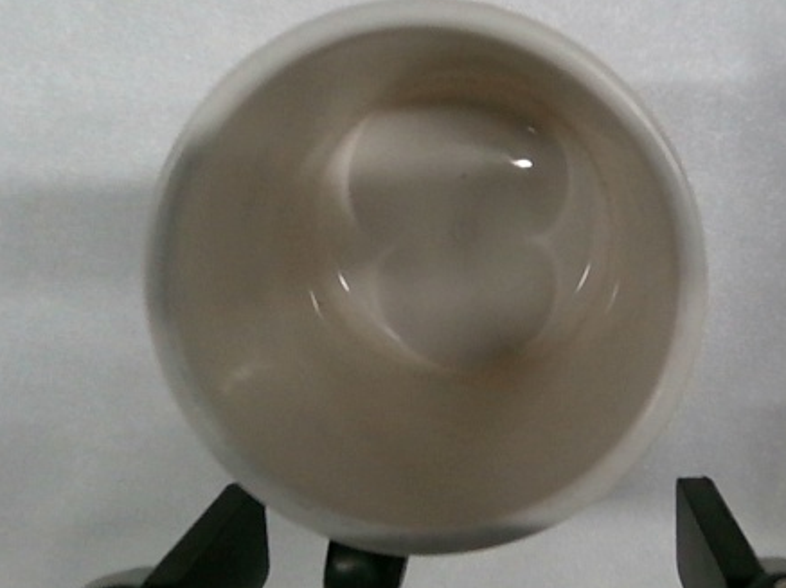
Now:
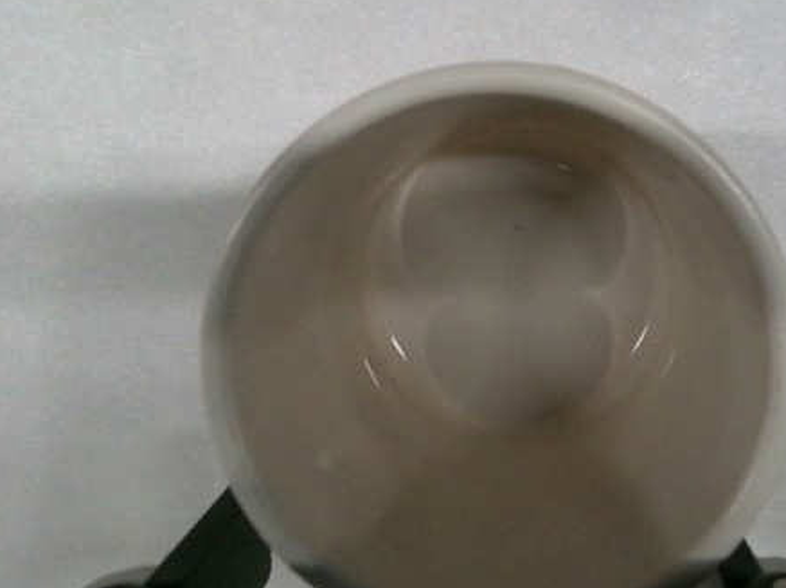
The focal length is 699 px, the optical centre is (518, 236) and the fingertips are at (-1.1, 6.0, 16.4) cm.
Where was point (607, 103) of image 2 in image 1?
[530, 40]
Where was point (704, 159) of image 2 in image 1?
[622, 98]
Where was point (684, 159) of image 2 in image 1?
[605, 99]
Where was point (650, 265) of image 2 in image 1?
[589, 210]
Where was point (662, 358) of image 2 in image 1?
[602, 297]
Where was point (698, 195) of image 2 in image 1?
[621, 137]
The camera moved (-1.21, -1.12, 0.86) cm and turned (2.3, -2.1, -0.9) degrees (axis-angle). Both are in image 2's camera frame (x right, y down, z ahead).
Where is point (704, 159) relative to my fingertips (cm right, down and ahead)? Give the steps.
Match in image 1: (622, 98)
Lens distortion: small
Without the rotation = (622, 98) rotated by (-2.3, 2.1, 0.9) degrees = (649, 128)
Shift in x = 649 - 704 = -55 px
Pixels from centre = 649 - 518 = 131 px
Depth = (focal length × move right - pixels from centre × move ahead) / shift = (699 × (-1.21) - 131 × 0.86) / (-55) = (-845.79 - 112.66) / (-55) = -958.45 / (-55) = 17.4 cm
Right of the camera = (x - centre x) × depth / focal length = (704 - 518) × 17.4 / 699 = 4.6 cm
Down from the camera = (y - centre y) × depth / focal length = (159 - 236) × 17.4 / 699 = -1.9 cm
Offset = (right, down, depth) - fingertips = (4.6, -1.9, 17.4) - (-1.1, 6.0, 16.4) = (5.7, -7.9, 1.0) cm
Would the fingertips close on that exact spot? no
